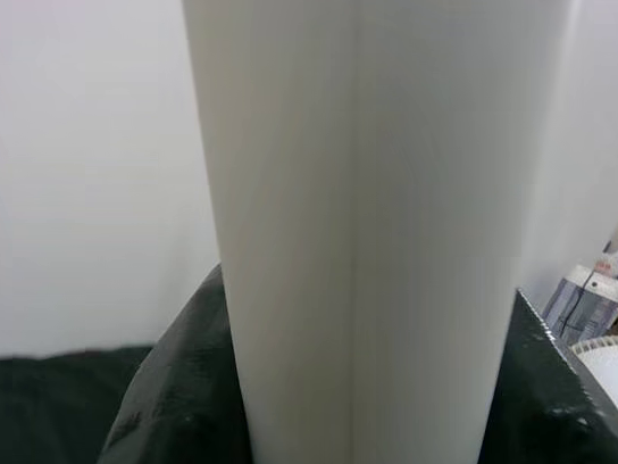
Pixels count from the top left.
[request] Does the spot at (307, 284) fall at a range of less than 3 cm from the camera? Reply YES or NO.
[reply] NO
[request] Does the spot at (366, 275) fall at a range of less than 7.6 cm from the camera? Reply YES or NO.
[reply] YES
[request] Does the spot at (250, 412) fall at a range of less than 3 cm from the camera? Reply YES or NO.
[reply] NO
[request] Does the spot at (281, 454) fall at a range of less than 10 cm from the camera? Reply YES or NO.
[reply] YES
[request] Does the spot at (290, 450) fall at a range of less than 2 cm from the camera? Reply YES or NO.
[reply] NO
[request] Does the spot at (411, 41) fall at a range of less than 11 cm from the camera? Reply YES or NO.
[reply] YES
